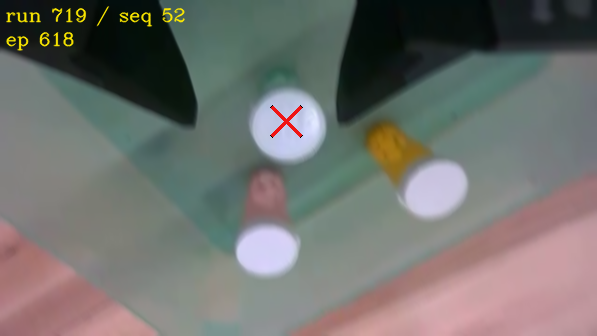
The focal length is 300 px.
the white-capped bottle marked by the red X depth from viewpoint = 4.4 in
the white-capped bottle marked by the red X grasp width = 1.1 in
